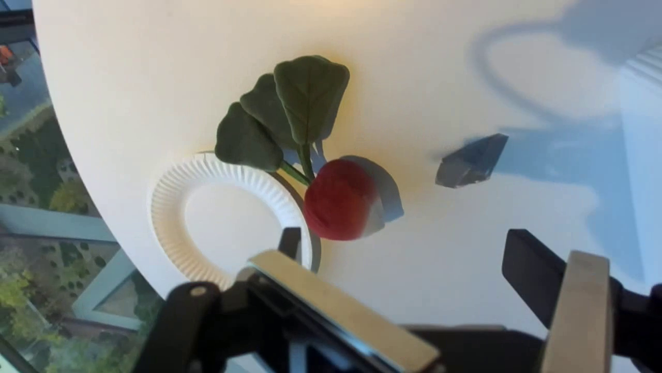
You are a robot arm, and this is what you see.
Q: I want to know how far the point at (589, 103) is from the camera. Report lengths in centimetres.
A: 30.7
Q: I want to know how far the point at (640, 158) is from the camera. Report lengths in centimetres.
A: 30.1
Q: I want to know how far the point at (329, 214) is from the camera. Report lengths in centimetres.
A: 34.2
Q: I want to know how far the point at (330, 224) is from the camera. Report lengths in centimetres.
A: 34.4
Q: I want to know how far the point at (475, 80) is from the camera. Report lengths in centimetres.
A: 32.2
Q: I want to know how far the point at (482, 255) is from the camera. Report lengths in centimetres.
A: 40.6
